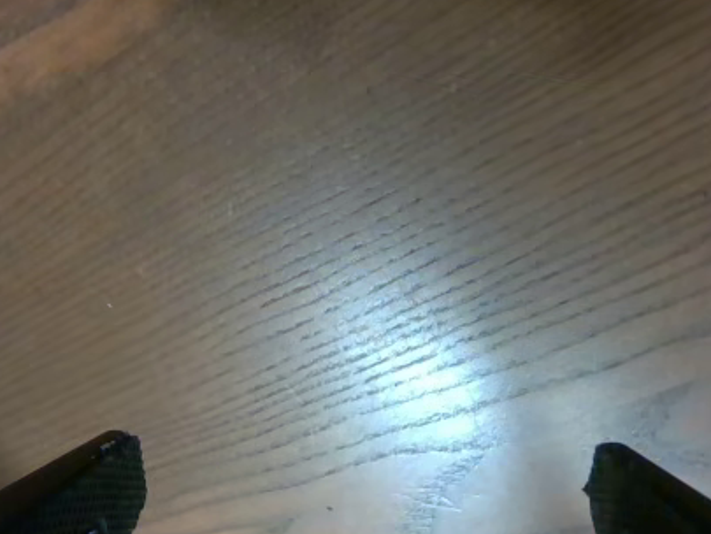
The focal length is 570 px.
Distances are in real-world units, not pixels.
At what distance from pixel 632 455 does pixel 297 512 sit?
182 millimetres

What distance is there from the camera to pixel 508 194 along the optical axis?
17.6 cm

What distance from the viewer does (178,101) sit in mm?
178

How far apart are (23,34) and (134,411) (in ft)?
0.458

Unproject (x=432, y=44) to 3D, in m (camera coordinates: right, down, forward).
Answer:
(0.022, -0.063, 0.162)

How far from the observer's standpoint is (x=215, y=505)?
9.46 inches

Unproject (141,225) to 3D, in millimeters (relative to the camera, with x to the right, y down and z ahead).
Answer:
(-73, -14, 195)

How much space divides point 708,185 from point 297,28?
129 mm

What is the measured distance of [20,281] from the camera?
210 mm

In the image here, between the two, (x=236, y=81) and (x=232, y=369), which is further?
(x=232, y=369)

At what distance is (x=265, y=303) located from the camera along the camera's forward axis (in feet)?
0.658

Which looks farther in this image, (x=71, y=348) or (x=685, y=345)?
(x=71, y=348)

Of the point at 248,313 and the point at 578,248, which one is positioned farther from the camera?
the point at 248,313

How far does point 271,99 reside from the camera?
0.174 meters

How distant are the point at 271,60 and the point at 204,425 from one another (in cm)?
14.0

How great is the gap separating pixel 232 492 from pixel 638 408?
0.162m

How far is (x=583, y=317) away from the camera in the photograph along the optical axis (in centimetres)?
18.8

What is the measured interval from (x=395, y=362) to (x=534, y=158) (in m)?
0.084

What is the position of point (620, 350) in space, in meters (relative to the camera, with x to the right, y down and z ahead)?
(0.090, 0.028, 0.190)

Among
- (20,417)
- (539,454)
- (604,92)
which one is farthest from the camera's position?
(20,417)

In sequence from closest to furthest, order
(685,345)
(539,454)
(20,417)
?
(685,345)
(539,454)
(20,417)

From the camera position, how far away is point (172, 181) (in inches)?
7.39

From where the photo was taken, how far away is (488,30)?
159 mm
